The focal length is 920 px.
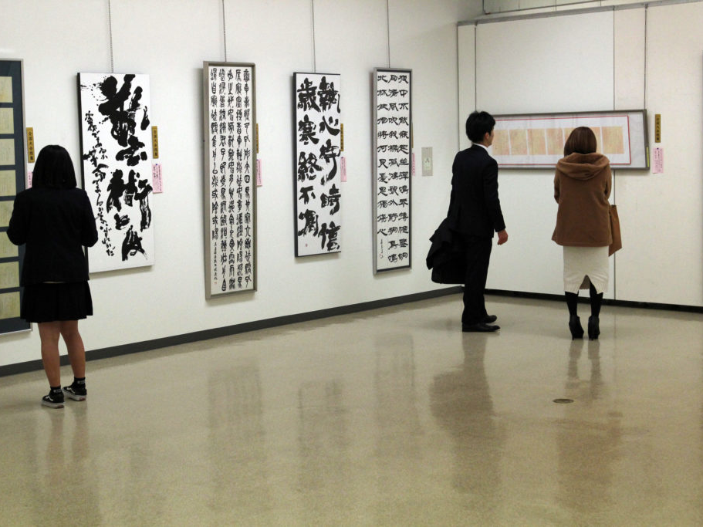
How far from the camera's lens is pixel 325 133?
8526 mm

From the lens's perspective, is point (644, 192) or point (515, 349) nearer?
point (515, 349)

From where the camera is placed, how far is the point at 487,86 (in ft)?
31.8

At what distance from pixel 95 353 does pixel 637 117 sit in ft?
17.4

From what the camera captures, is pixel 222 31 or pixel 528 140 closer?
pixel 222 31

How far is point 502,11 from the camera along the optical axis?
32.6 feet

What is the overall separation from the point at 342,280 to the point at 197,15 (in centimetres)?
281

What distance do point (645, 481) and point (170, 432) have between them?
8.39 feet

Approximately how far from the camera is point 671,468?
439 cm

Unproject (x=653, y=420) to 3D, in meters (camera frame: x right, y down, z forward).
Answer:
(1.69, 0.88, 5.16)

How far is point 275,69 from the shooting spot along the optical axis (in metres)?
8.11

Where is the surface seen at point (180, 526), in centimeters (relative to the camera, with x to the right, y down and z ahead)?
(-71, 109, 384)

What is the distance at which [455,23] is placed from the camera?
987 centimetres

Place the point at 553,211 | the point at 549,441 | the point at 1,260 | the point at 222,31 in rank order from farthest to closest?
the point at 553,211 > the point at 222,31 > the point at 1,260 > the point at 549,441

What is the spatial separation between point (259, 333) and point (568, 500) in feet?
14.3

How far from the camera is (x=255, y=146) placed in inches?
312

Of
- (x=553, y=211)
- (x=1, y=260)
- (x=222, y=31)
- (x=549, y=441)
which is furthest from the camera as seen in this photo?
(x=553, y=211)

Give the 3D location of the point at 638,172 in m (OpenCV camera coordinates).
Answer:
(2.71, -0.86, 8.68)

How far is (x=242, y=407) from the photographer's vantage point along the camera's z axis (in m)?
5.69

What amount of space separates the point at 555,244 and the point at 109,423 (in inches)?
210

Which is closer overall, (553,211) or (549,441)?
(549,441)

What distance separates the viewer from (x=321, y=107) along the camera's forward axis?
8.46m

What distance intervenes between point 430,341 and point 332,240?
1646 millimetres
